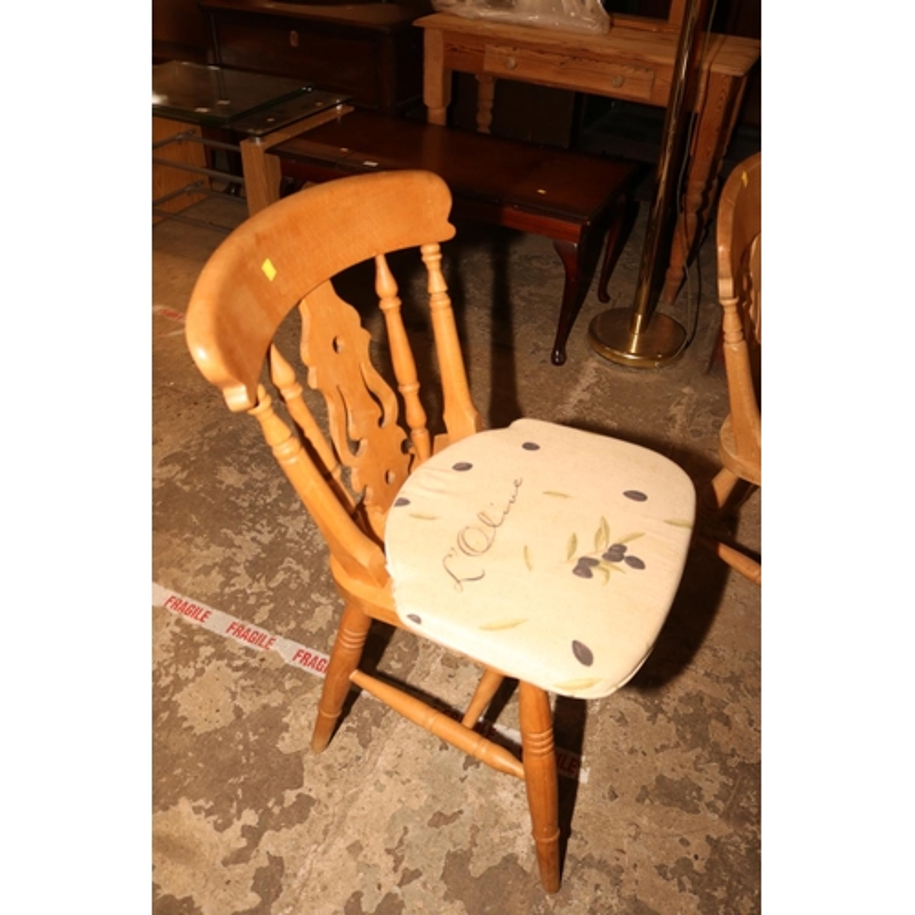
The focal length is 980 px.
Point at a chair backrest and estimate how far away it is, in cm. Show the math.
Position in the image: (333, 348)
Edges: (319, 187), (355, 579)
Span in pixels = √((355 - 319)² + (579 - 187)²) = 394 px
Real span ≈ 47.2 cm
Depth = focal length × real span / span in pixels = 980 × 47.2 / 394 = 117.4 cm
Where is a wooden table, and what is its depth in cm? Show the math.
Position in the image: (476, 187)
Edges: (242, 143), (626, 227)
Span in pixels = √((626 - 242)² + (227 - 143)²) = 393 px
Real span ≈ 94.6 cm
Depth = focal length × real span / span in pixels = 980 × 94.6 / 393 = 235.9 cm
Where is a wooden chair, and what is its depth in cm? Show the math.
Position in the image: (445, 484)
Edges: (258, 215), (555, 890)
Span in pixels = √((555 - 258)² + (890 - 215)²) = 737 px
Real span ≈ 89.2 cm
Depth = focal length × real span / span in pixels = 980 × 89.2 / 737 = 118.6 cm
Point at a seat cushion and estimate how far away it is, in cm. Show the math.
Position in the image: (542, 551)
Edges: (388, 544), (685, 559)
Span in pixels = √((685 - 388)² + (559 - 544)²) = 297 px
Real span ≈ 35.5 cm
Depth = focal length × real span / span in pixels = 980 × 35.5 / 297 = 117.1 cm
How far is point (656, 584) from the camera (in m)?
1.147
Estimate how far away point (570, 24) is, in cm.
246.5
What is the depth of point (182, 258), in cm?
280.2
